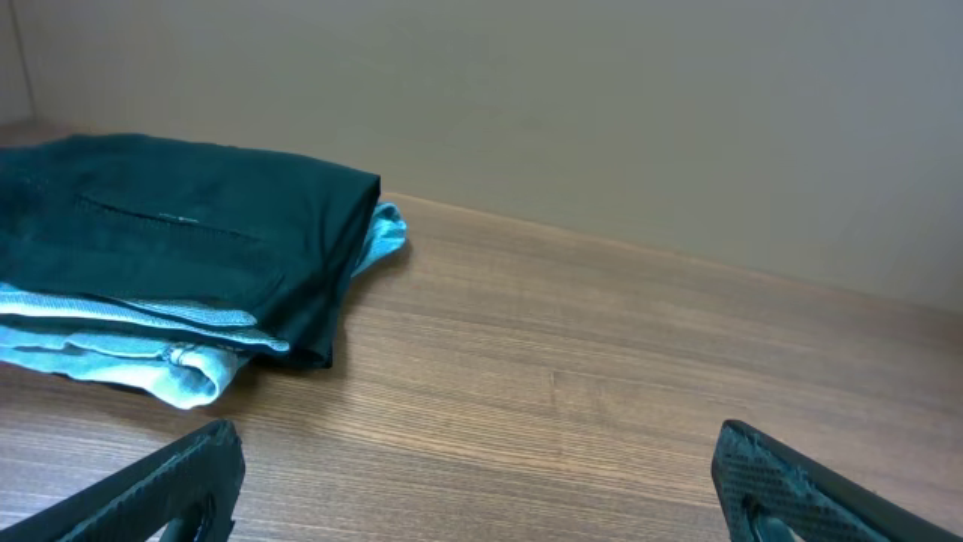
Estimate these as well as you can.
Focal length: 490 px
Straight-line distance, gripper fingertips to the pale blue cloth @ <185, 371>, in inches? It measures 9.4 in.
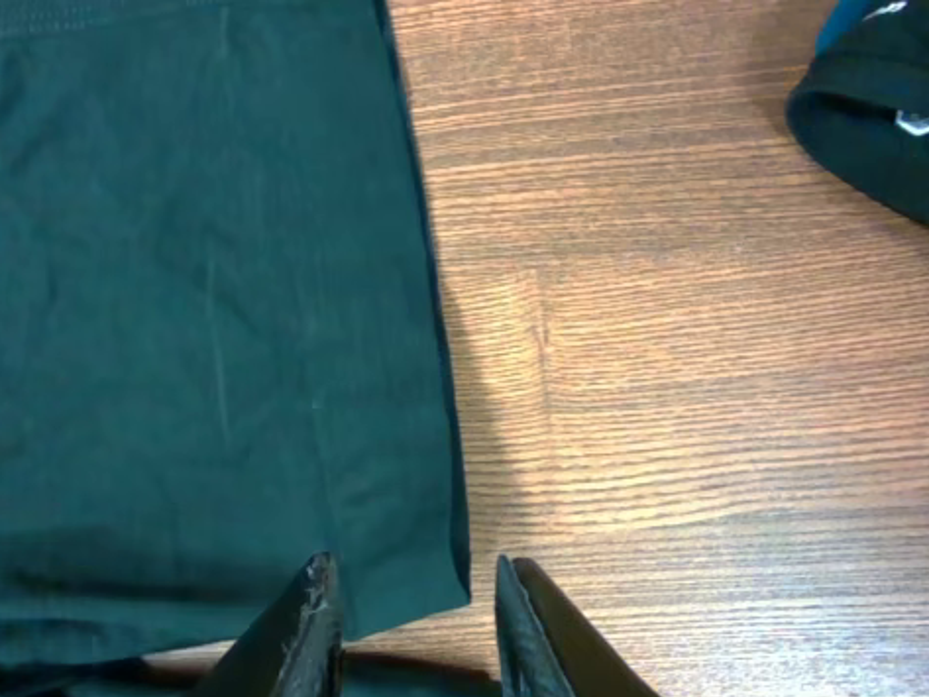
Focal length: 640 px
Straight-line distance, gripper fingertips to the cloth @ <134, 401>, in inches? It measures 7.6 in.
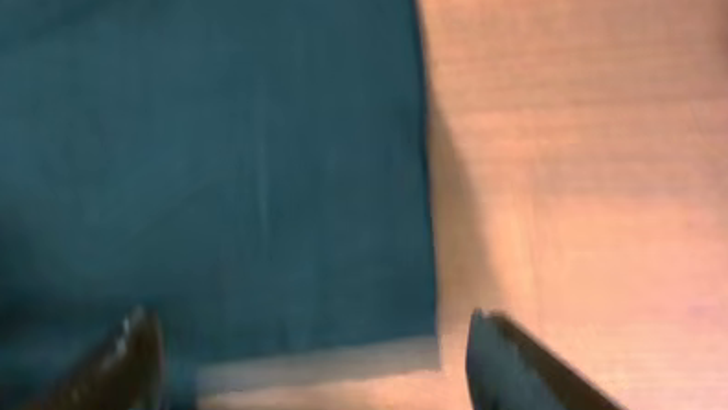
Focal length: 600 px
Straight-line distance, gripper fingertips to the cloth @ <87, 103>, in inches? It measures 11.4 in.
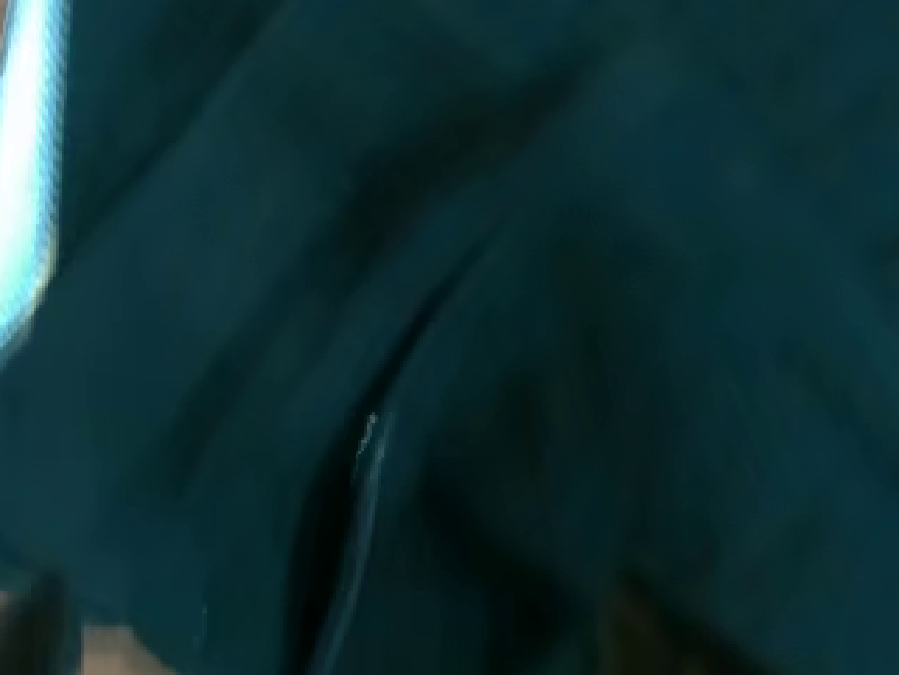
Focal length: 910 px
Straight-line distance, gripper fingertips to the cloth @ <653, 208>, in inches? It measures 7.0 in.
